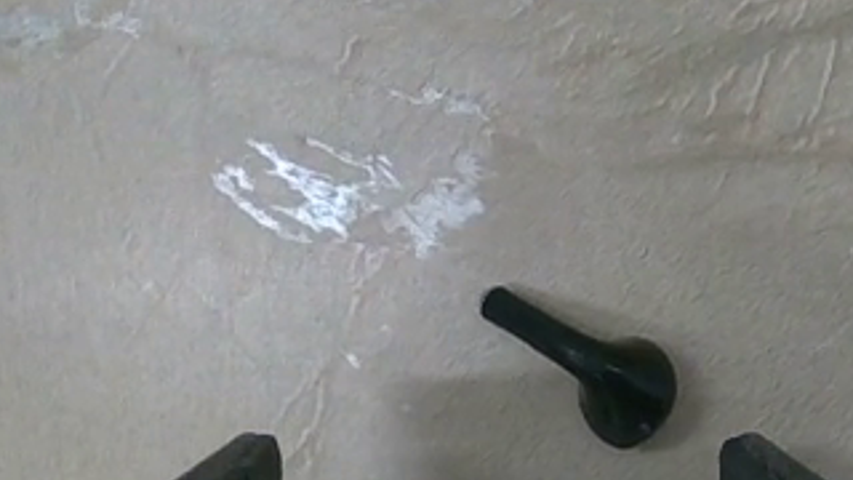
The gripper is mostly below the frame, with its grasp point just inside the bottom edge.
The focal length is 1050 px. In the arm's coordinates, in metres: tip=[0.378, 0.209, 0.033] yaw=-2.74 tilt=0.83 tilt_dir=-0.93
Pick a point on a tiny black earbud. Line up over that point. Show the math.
Tiny black earbud: pixel (587, 374)
Spot straight below the gripper: (529, 436)
Gap right in the image ≈ 0.011 m
Gap up in the image ≈ 0.011 m
Image right, in the arm's axes = (cos(yaw), sin(yaw)) = (cos(-2.74), sin(-2.74)) = (-0.920, -0.391)
Image up, in the arm's axes = (-sin(yaw), cos(yaw)) = (0.391, -0.920)
Move = gap right * image right + gap up * image up = 0.011 * (-0.920, -0.391) + 0.011 * (0.391, -0.920) = (-0.006, -0.014) m
Target = tip + move = (0.378, 0.209) + (-0.006, -0.014) = (0.372, 0.195) m
Length of the move = sqrt((-0.006)^2 + (-0.014)^2) = 0.015 m
Lined up before the move (within 0.02 m)? 0.015 < 0.02, so yes
